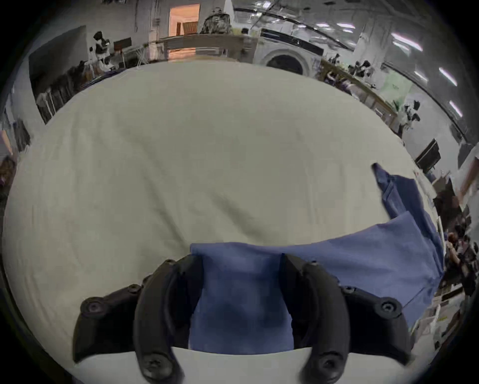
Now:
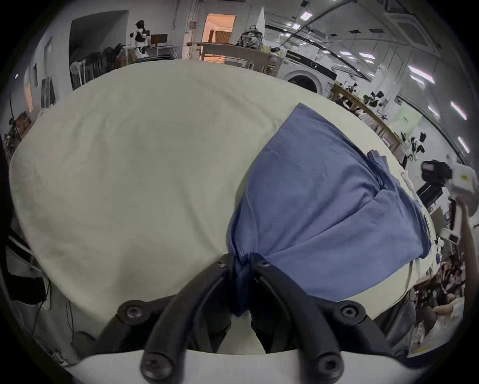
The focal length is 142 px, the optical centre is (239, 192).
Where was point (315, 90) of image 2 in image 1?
[301, 70]
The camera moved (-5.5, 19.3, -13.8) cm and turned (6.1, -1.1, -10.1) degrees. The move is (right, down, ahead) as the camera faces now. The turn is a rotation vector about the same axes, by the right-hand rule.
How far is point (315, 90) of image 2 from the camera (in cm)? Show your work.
In image 1: (301, 70)
Lens distortion: too large to triangulate
Depth ~ 112.8 cm
